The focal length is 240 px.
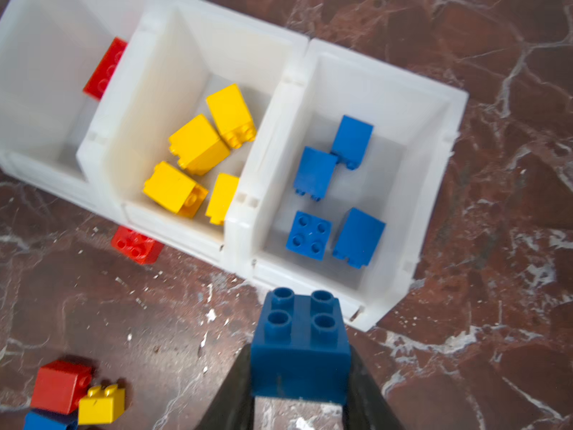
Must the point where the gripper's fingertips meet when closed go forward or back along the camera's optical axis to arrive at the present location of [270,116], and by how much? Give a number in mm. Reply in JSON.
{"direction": "forward", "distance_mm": 82}

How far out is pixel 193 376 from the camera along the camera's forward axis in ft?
0.771

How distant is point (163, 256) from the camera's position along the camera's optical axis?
9.90 inches

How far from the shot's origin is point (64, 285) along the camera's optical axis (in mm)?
256

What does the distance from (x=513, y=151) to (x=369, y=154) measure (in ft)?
0.478

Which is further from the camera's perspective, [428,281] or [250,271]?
[428,281]

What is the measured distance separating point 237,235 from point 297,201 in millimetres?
86

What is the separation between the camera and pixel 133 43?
0.193 metres

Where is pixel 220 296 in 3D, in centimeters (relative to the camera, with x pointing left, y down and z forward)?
(6.5, 7.5, 24.2)

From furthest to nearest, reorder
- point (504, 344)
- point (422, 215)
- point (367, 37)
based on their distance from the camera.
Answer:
point (367, 37) > point (504, 344) > point (422, 215)

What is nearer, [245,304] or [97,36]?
[245,304]

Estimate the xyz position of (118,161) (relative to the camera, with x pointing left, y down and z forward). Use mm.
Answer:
(131, -39, 194)

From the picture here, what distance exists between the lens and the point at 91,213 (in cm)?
26.3

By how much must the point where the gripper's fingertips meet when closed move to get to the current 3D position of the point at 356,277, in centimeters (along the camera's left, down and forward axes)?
(-6.5, 0.5, 13.7)

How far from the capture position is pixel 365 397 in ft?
0.212

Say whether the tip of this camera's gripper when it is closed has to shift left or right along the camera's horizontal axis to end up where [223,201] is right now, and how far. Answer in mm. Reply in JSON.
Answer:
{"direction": "left", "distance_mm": 58}

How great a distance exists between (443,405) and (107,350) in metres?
0.324

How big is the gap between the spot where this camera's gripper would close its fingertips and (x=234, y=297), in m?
0.158

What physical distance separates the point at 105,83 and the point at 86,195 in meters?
0.113

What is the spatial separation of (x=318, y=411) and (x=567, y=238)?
284 mm

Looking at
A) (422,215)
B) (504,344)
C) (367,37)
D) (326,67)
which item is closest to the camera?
(422,215)

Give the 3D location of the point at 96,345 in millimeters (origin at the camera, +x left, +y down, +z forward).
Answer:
(188, 121, 246)

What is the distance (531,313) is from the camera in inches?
8.56

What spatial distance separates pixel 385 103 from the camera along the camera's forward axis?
0.647ft

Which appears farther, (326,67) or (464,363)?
(464,363)

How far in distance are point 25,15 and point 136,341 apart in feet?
0.926

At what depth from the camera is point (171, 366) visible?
0.781 ft
